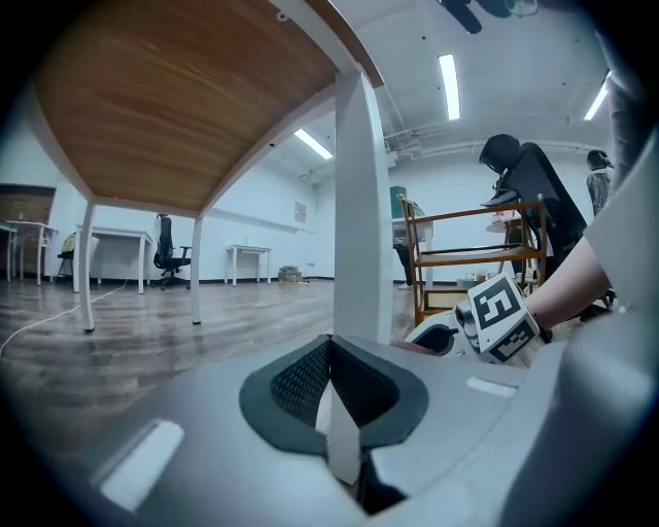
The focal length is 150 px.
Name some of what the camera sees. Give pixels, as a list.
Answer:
- wooden tabletop (185, 114)

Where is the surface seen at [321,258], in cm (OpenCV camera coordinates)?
(-19.1, -4.1, 462.2)

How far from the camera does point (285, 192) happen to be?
389.2 cm

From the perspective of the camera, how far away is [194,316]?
30.35 inches

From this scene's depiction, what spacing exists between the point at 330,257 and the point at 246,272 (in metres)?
2.263

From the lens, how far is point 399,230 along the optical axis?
120.6cm

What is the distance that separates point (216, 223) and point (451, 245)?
4729 mm

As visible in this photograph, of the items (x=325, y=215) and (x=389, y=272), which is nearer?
(x=389, y=272)

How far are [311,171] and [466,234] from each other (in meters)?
4.014

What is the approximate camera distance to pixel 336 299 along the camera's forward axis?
0.163 m

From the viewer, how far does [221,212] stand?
2697 millimetres

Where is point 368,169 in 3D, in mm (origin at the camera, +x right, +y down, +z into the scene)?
(41, -92, 142)

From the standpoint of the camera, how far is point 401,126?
254.8 centimetres

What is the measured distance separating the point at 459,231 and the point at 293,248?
13.090 ft

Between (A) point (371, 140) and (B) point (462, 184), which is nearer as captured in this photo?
(A) point (371, 140)

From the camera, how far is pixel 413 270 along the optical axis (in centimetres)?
74.3

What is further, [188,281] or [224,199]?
[224,199]

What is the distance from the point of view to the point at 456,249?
0.770 meters
